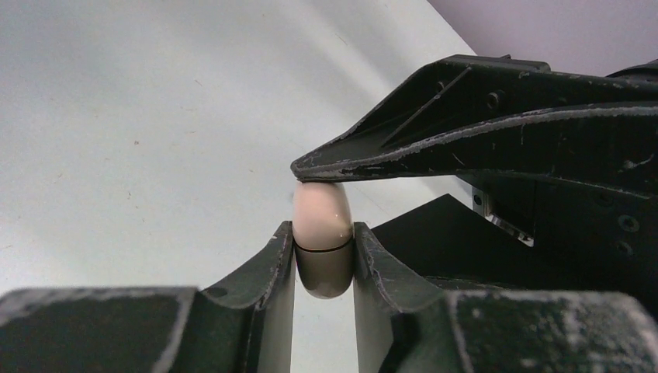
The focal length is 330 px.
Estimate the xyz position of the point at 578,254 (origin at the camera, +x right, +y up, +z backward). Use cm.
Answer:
(8.9, -2.4, -11.9)

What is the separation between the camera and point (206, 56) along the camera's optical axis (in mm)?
423

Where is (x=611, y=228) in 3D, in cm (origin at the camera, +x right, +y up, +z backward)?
(8.8, -1.3, -10.4)

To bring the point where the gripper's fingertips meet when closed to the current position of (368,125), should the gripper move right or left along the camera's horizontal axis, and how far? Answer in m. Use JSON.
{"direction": "right", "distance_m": 0.018}

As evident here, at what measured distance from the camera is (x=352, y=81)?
20.30 inches

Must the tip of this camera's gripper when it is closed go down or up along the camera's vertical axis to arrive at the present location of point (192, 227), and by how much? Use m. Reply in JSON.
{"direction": "down", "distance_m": 0.025}

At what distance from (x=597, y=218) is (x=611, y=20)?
67.5cm

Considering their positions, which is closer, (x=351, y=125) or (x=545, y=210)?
(x=545, y=210)

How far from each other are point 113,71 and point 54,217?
0.558 ft

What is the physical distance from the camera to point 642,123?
7.4cm

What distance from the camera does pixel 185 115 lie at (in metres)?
0.391

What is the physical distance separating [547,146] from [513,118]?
1.2 centimetres

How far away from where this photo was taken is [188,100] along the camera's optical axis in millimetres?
397

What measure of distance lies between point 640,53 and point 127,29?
805 mm

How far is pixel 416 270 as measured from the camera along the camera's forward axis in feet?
0.454

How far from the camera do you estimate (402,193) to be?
1.635ft

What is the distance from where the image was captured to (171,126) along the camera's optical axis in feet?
1.251

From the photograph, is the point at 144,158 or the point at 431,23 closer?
the point at 144,158

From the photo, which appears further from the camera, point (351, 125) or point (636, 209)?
point (351, 125)

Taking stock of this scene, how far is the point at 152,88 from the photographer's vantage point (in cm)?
38.3

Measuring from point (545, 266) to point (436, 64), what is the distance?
0.302 ft

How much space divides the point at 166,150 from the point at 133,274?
0.135 m

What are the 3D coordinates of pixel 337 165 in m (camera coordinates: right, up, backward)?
(0.002, 0.008, -0.126)

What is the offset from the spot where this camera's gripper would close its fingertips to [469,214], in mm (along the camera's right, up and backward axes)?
(69, 6, -13)

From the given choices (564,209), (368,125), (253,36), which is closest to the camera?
(564,209)

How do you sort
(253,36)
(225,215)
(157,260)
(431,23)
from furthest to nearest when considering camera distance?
(431,23) > (253,36) > (225,215) > (157,260)

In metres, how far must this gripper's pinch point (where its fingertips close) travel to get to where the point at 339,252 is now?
0.030
